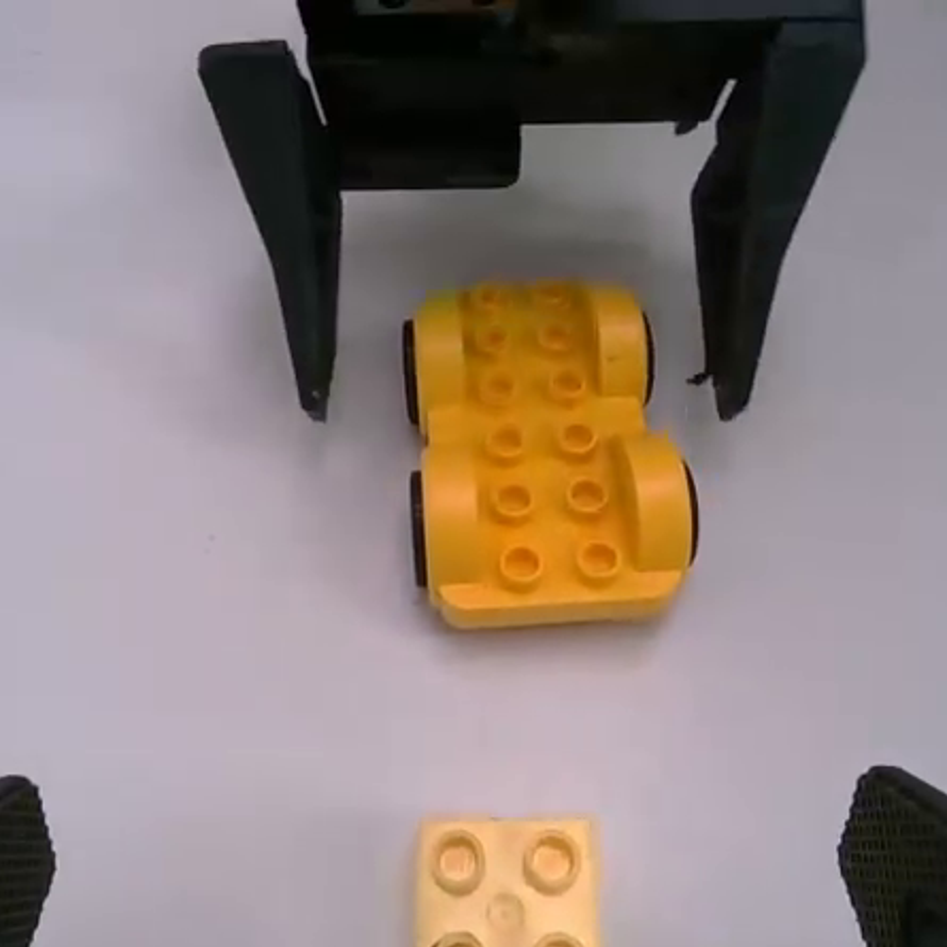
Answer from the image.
Query: In this image, how far are the gripper's fingertips from the small yellow block at (507, 916)?
Options: 2.6 cm | 1.2 cm | 5.4 cm
Result: 5.4 cm
